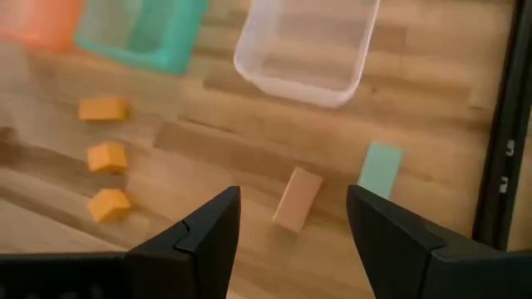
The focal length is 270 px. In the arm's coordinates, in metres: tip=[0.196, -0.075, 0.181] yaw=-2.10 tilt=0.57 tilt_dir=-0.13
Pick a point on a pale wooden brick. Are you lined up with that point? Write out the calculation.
Pale wooden brick: at (297, 199)
Going straight down, the gripper lands at: (323, 195)
Offset right in the picture ≈ -0.027 m
Offset up in the picture ≈ -0.004 m
Picture right, in the arm's axes = (cos(yaw), sin(yaw)) = (cos(-2.10), sin(-2.10)) = (-0.505, -0.863)
Picture up, in the arm's axes = (-sin(yaw), cos(yaw)) = (0.863, -0.505)
Move = offset right × picture right + offset up × picture up = -0.027 × (-0.505, -0.863) + (-0.004) × (0.863, -0.505) = (0.010, 0.025) m
Target = tip + move = (0.196, -0.075) + (0.010, 0.025) = (0.206, -0.050) m
Distance to move = √(0.010² + 0.025²) = 0.027 m
Lined up (within 0.02 m)? 0.027 ≥ 0.02, so no
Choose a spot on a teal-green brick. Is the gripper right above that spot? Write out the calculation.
Teal-green brick: at (380, 169)
Going straight down, the gripper lands at: (323, 195)
Offset right in the picture ≈ 0.057 m
Offset up in the picture ≈ 0.026 m
Picture right, in the arm's axes = (cos(yaw), sin(yaw)) = (cos(-2.10), sin(-2.10)) = (-0.505, -0.863)
Picture up, in the arm's axes = (-sin(yaw), cos(yaw)) = (0.863, -0.505)
Move = offset right × picture right + offset up × picture up = 0.057 × (-0.505, -0.863) + 0.026 × (0.863, -0.505) = (-0.006, -0.062) m
Target = tip + move = (0.196, -0.075) + (-0.006, -0.062) = (0.190, -0.137) m
Distance to move = √((-0.006)² + (-0.062)²) = 0.062 m
Lined up (within 0.02 m)? 0.062 ≥ 0.02, so no
